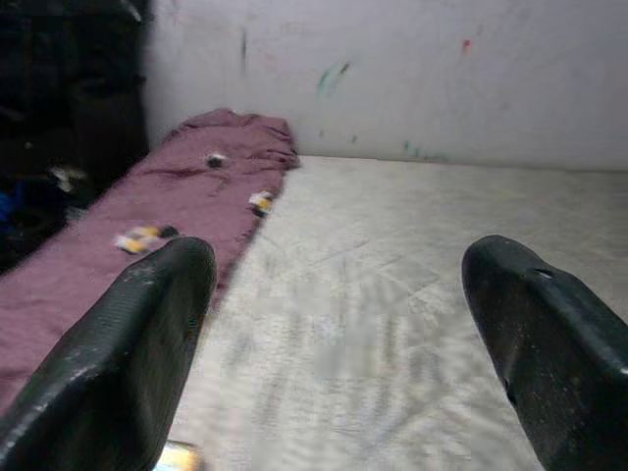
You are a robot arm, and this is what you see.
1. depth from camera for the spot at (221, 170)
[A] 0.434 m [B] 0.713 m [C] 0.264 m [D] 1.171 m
D
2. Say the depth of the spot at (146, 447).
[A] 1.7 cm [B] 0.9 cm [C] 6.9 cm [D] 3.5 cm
C
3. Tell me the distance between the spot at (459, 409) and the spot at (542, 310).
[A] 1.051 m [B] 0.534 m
B
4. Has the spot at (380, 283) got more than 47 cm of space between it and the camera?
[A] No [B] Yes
B
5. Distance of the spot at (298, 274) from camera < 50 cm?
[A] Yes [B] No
B
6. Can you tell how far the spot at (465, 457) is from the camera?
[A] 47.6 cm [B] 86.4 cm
A
